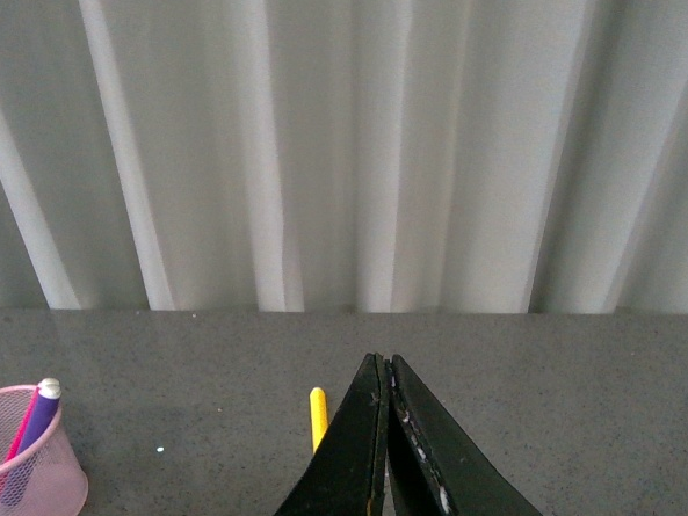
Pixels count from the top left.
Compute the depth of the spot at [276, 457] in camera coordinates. The depth is 42.3cm.
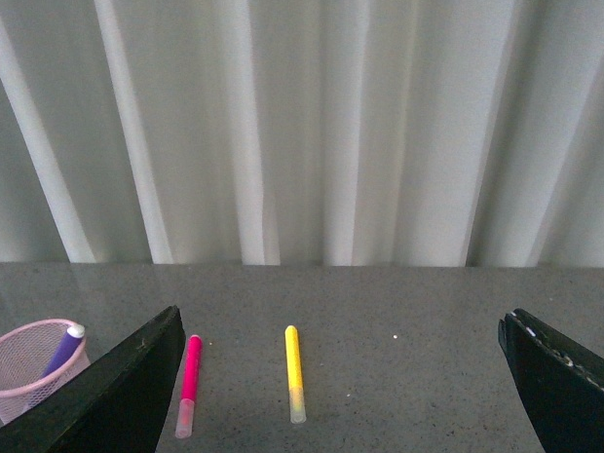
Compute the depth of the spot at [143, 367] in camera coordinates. The depth is 8.0cm.
